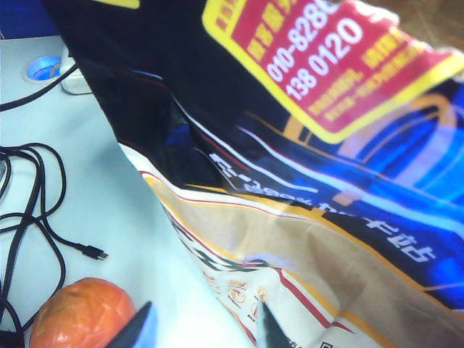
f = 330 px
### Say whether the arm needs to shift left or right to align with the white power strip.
left

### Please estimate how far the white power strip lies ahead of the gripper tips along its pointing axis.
39.0 cm

